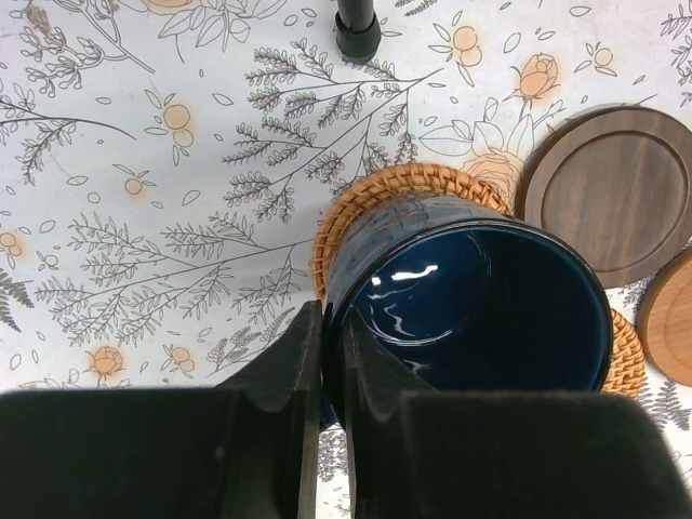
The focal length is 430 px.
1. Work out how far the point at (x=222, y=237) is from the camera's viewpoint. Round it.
In camera coordinates, the point at (x=222, y=237) has a depth of 9 inches.
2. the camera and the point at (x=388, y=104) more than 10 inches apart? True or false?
False.
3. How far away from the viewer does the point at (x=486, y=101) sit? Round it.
The depth of the point at (x=486, y=101) is 8 inches.
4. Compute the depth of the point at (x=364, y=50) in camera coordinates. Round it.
In this image, the depth of the point at (x=364, y=50) is roughly 7 inches.
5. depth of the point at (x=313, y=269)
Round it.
The camera sees the point at (x=313, y=269) at a depth of 9 inches.
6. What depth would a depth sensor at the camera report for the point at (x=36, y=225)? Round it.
In camera coordinates, the point at (x=36, y=225) has a depth of 9 inches.
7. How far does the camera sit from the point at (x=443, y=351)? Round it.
The distance between the lens and the point at (x=443, y=351) is 8 inches.
